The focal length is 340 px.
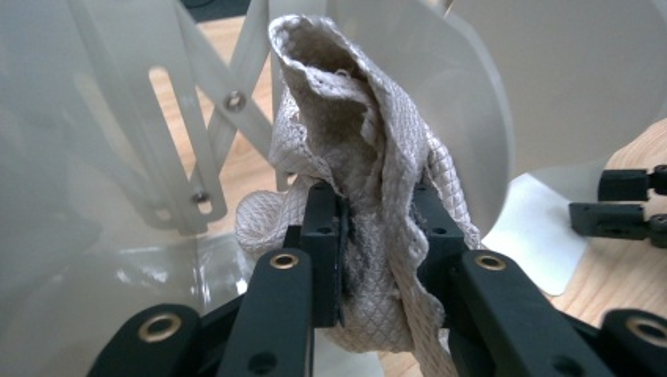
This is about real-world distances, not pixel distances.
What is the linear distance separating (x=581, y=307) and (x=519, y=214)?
0.224 feet

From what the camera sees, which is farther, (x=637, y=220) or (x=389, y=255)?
(x=637, y=220)

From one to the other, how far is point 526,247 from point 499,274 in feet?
0.625

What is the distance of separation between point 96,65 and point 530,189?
278mm

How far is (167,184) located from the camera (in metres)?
0.167

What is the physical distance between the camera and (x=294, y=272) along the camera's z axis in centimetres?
6.7

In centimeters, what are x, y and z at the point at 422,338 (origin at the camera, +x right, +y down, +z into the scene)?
(2.1, 3.6, 8.1)

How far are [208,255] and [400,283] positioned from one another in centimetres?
15.1

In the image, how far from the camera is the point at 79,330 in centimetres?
17.1

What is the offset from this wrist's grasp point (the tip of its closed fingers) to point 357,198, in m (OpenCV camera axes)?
(-0.003, -0.005, -0.020)

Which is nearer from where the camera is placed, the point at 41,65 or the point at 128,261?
the point at 41,65

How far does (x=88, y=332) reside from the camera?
17.2 cm

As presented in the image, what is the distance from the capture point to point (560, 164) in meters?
0.170

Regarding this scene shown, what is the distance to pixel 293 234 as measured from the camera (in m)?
0.088

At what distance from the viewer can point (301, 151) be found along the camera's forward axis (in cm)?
9.8

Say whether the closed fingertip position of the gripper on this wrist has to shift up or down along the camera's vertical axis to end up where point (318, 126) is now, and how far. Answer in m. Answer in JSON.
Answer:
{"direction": "up", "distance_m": 0.025}

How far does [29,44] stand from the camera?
0.102 m

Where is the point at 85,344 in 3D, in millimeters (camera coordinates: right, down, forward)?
(-123, 77, 168)

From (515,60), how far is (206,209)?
0.585ft

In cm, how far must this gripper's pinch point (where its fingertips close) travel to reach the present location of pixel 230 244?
12.2

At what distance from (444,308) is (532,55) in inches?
5.38

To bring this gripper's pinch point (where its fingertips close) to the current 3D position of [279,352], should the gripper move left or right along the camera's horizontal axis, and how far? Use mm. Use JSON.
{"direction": "left", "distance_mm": 18}

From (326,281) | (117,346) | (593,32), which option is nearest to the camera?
(117,346)

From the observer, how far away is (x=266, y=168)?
24.6 cm

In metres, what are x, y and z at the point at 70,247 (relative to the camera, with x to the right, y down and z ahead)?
(-0.152, 0.034, 0.195)

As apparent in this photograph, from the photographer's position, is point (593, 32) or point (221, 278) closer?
point (593, 32)

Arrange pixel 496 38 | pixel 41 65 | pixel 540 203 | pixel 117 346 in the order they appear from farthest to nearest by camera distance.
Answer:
pixel 540 203
pixel 496 38
pixel 41 65
pixel 117 346
